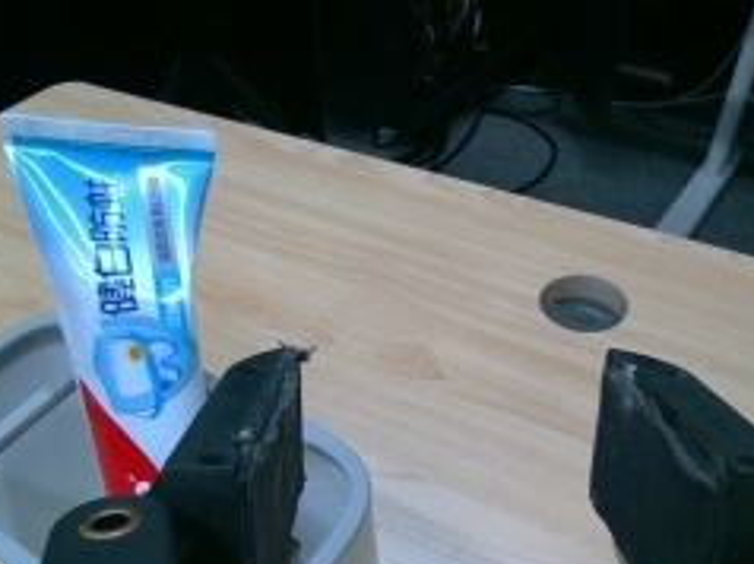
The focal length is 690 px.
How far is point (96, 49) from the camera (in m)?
1.22
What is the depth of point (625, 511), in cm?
9.3
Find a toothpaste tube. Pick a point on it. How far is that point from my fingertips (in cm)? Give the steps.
Where the fingertips would meet: at (449, 420), depth ≈ 11.2 cm
Toothpaste tube: at (112, 179), depth ≈ 19.8 cm
Ahead = object depth - fingertip depth = 19.8 - 11.2 = 8.6 cm
Right of the fingertips ≈ -9.0 cm
Down from the fingertips ≈ -6.4 cm
Straight-line distance = √(ahead² + right² + down²) = √(8.6² + (-9.0)² + (-6.4)²) = 14.0 cm
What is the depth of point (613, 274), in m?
0.41
